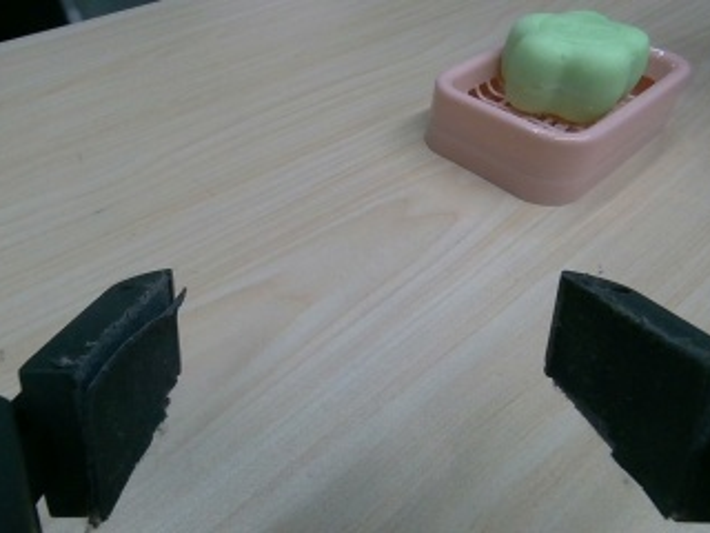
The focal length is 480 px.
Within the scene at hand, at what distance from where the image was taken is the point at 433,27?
1.207 feet

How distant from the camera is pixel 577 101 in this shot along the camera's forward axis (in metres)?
0.232

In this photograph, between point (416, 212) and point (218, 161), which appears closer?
point (416, 212)

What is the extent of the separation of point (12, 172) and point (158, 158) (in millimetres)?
77

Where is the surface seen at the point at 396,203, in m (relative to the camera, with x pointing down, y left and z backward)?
(-0.030, -0.019, -0.229)

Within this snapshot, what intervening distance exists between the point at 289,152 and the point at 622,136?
0.529ft

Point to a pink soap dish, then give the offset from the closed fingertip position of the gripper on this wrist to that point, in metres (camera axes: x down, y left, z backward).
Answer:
(540, 152), offset (-0.057, -0.079, -0.102)

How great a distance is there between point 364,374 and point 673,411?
106 mm

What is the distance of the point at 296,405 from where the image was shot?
0.523ft

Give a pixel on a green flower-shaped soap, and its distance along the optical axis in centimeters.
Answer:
(575, 63), 22.4 centimeters

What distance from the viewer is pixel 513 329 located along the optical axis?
18.2 cm

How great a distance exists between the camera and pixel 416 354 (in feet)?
0.571

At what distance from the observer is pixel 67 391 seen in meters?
0.060

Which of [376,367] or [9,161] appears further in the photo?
[9,161]

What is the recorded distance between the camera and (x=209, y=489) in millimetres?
140

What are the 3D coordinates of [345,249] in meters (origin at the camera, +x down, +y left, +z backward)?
(-0.007, 0.005, -0.208)

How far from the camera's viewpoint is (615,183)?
0.242m

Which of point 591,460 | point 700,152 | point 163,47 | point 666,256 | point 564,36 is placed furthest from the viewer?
point 163,47

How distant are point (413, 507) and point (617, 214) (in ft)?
0.537
